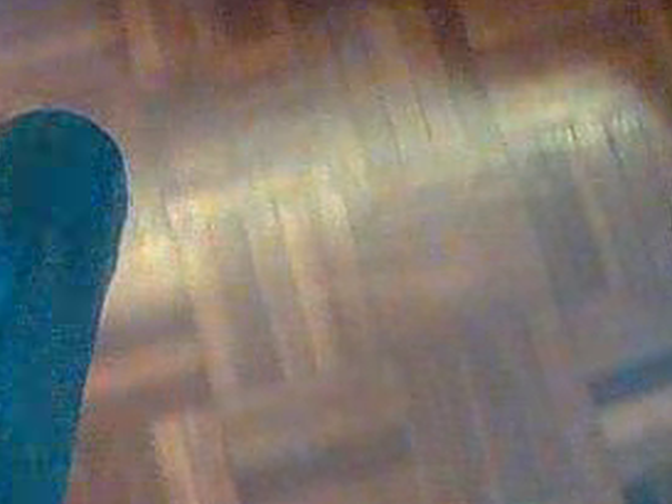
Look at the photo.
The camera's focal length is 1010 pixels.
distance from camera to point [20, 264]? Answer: ~7.2 cm
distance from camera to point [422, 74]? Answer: ~74.4 cm
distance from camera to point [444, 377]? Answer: ~71.3 cm
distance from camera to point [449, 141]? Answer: ~73.6 cm
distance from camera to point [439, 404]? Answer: ~71.0 cm
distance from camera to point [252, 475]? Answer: ~70.7 cm
